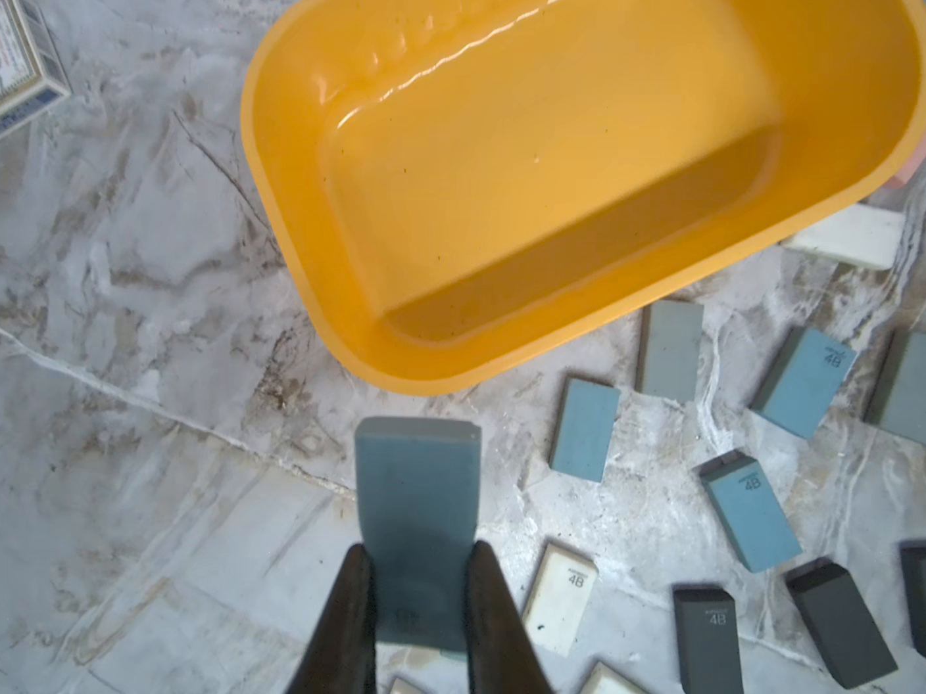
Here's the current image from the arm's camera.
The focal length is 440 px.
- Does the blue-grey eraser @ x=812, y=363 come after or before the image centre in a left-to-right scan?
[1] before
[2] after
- 2
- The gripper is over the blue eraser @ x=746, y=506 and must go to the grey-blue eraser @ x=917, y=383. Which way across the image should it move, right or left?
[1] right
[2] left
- 1
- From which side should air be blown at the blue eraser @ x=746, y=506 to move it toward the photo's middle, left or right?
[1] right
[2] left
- 1
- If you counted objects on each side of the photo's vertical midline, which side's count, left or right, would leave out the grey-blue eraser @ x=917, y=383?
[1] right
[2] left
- 2
